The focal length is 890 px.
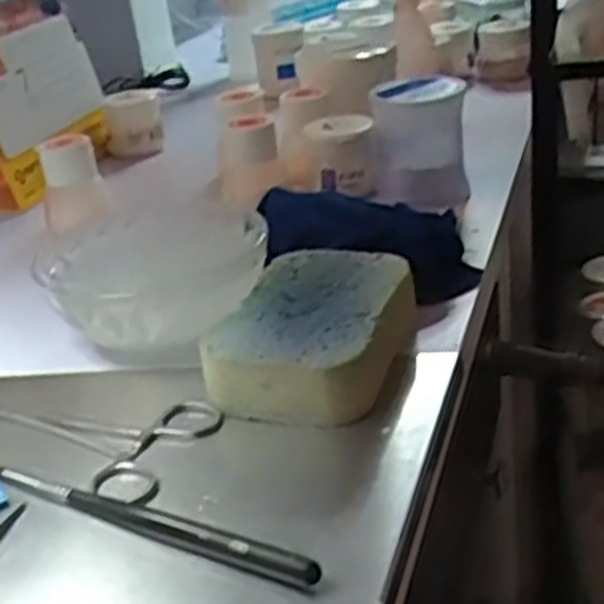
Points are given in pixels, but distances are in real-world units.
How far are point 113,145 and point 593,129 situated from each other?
1.351 ft

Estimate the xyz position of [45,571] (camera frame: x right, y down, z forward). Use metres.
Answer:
(-0.095, 0.100, 0.331)

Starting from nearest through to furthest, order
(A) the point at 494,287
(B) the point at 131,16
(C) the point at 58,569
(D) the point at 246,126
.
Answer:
1. (C) the point at 58,569
2. (D) the point at 246,126
3. (A) the point at 494,287
4. (B) the point at 131,16

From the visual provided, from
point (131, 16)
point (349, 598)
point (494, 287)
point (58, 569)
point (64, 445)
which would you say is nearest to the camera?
point (349, 598)

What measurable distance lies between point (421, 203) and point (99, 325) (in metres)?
0.288

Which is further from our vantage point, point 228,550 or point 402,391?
point 402,391

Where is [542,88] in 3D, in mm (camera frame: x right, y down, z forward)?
(187, -166, 695)

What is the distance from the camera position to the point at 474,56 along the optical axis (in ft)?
2.963

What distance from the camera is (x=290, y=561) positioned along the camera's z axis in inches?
12.11

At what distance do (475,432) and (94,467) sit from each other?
53.6 cm

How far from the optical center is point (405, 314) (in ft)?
1.497

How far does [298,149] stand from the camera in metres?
0.633

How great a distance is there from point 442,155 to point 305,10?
77.0cm

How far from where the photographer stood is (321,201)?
21.51 inches

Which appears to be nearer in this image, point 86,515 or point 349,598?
point 349,598

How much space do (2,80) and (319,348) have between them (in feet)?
1.431

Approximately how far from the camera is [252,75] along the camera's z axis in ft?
3.191

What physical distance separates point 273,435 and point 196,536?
79mm

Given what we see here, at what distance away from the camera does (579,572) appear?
933 mm

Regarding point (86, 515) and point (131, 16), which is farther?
point (131, 16)

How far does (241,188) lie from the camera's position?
62.1cm

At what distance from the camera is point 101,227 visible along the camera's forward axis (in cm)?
64.4

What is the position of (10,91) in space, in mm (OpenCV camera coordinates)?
(-231, -167, 703)
